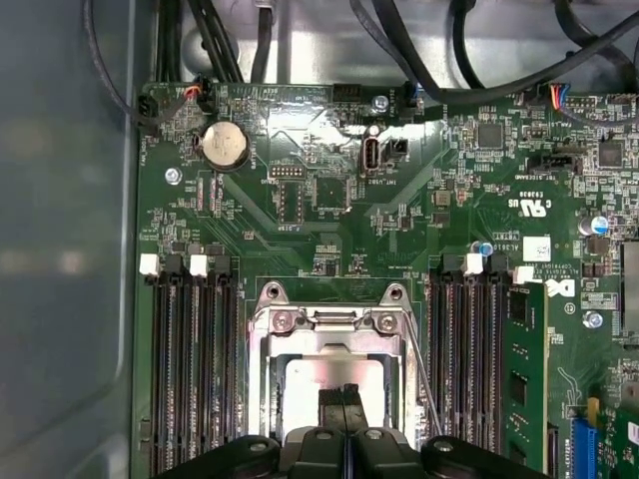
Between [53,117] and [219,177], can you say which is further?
[219,177]

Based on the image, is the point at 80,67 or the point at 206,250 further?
the point at 206,250

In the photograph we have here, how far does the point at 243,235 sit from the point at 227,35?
100mm

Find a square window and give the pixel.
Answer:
(329,345)

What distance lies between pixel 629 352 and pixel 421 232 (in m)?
0.113

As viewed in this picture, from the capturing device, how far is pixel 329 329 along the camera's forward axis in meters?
0.175

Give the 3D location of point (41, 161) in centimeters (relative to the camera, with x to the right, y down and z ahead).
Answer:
(-8.5, -2.5, 12.0)

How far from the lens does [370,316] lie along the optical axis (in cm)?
17.7

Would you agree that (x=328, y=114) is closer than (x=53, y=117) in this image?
No

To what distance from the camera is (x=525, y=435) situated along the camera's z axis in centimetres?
15.9

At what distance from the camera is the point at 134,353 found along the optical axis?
6.96 inches

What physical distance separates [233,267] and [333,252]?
46 millimetres

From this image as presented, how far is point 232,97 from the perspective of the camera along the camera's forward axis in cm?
18.3

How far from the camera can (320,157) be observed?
0.183 m

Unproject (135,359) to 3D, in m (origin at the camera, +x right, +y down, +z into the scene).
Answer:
(-0.082, 0.052, 0.177)

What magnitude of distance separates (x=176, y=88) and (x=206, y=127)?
2.5 centimetres

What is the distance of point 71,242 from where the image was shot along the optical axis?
13.6 centimetres

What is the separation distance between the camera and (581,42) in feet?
0.582
